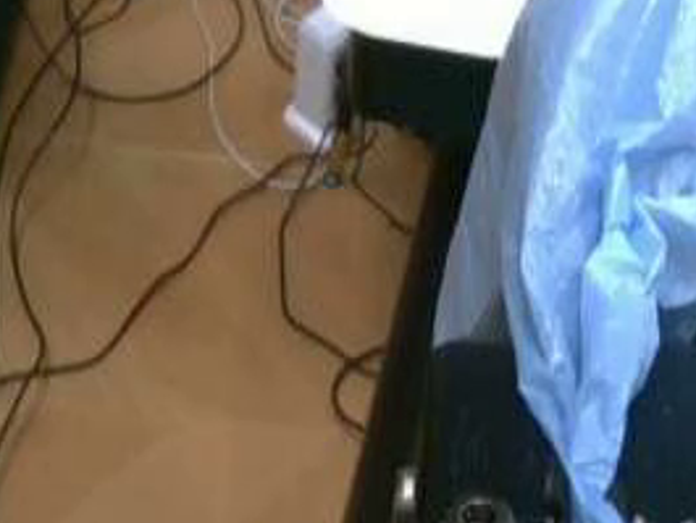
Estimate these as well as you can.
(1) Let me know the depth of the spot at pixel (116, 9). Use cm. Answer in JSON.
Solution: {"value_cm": 158.0}
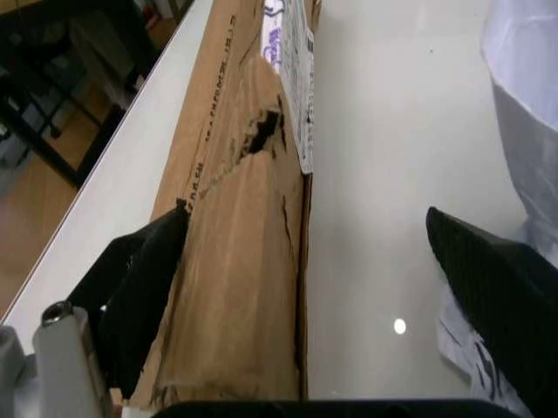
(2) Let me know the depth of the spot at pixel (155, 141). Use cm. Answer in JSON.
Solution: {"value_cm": 22.8}
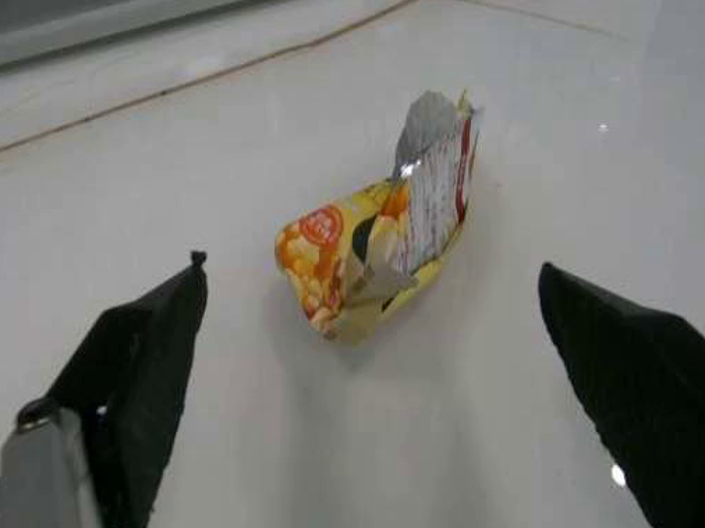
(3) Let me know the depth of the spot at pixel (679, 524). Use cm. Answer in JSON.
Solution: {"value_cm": 8.4}
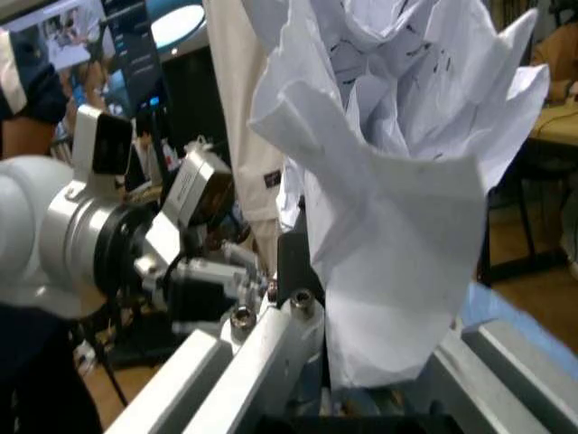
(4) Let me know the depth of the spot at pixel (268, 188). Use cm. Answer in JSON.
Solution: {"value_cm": 83.7}
